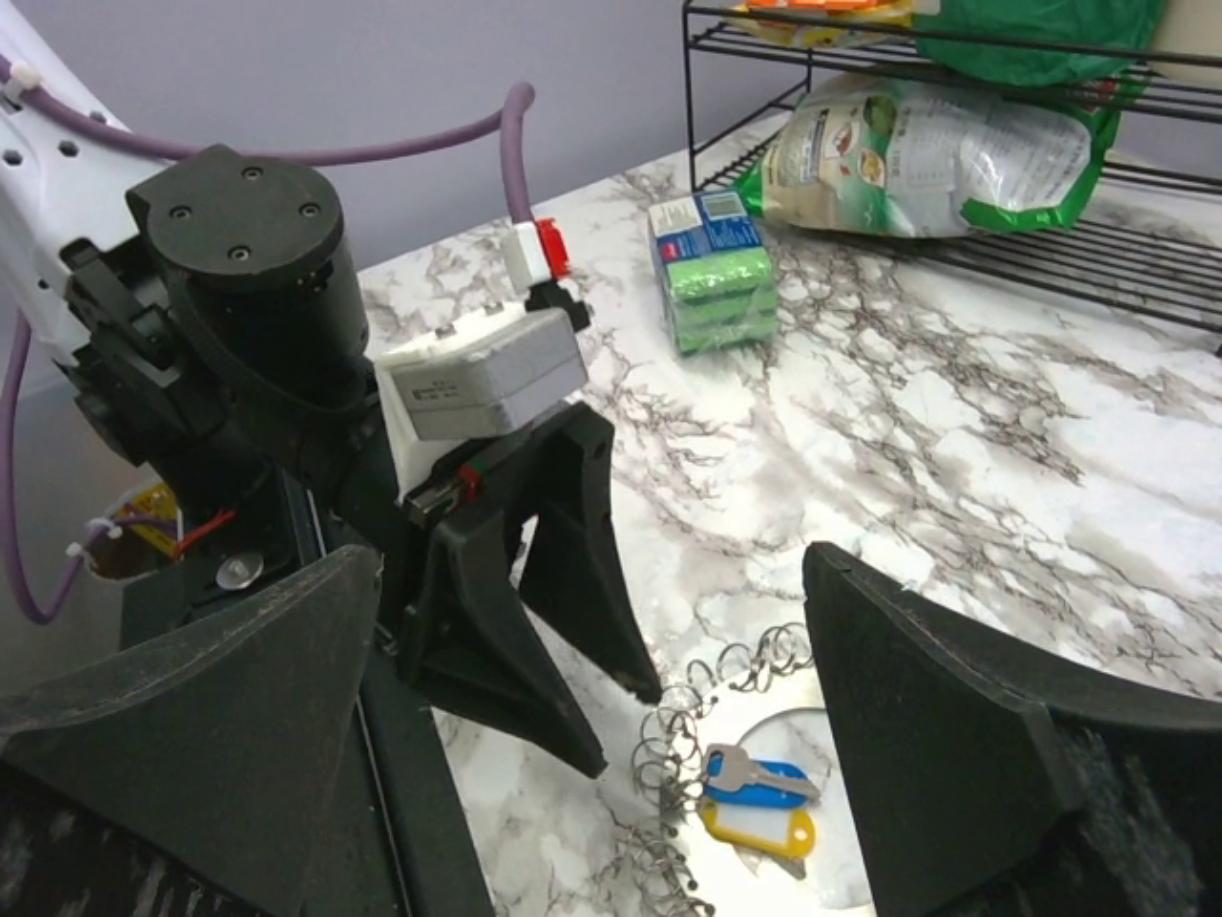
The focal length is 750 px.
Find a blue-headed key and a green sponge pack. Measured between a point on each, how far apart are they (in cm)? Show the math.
Blue-headed key: at (770, 784), depth ≈ 33.0 cm
Green sponge pack: at (711, 258), depth ≈ 52.8 cm
Offset in the image plane ≈ 28.6 cm
Depth offset = 52.8 − 33.0 = 19.8 cm
Straight-line distance = √(offset in the image plane² + depth offset²) = √(28.6² + 19.8²) = 34.8 cm
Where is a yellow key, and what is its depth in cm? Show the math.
Pixel: (783, 831)
Edges: (706, 824), (814, 835)
Span in the image = √((814 − 706)² + (835 − 824)²) = 109 px
Physical span ≈ 4.6 cm
Depth = focal length × physical span ÷ span in the image = 750 × 4.6 ÷ 109 = 31.7 cm
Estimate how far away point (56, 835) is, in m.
0.064
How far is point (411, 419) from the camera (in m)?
0.225
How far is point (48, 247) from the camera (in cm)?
27.7
